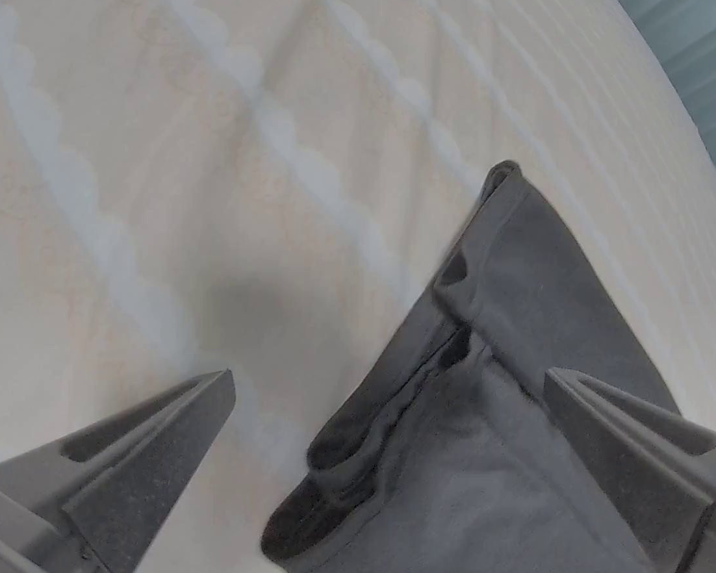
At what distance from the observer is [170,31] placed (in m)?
0.11

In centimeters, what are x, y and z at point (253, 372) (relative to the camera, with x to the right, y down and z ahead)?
(-3.5, 3.0, 11.3)

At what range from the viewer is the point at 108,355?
0.09 metres

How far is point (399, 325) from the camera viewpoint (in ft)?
0.46

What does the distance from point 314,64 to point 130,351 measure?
139mm

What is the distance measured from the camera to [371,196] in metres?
0.14

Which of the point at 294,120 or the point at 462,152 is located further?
the point at 462,152

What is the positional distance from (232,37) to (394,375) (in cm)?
15.8

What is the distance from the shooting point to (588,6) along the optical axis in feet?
1.26

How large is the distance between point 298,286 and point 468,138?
0.13 meters

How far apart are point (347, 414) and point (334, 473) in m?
0.02

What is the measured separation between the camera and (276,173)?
0.404 ft

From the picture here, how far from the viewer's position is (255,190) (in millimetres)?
119

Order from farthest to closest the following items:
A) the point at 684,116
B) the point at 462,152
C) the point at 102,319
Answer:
1. the point at 684,116
2. the point at 462,152
3. the point at 102,319

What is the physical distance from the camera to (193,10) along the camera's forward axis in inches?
4.36

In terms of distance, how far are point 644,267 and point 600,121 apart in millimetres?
156

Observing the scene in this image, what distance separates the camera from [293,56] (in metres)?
0.13

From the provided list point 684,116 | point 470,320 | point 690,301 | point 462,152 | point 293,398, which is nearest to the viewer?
point 293,398

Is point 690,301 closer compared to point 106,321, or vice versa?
point 106,321

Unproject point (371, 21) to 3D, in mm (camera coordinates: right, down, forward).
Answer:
(5, -148, 153)

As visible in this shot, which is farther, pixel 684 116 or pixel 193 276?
pixel 684 116

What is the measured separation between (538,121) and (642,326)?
0.20m

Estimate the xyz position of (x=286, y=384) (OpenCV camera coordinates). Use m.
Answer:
(-0.025, 0.034, 0.117)
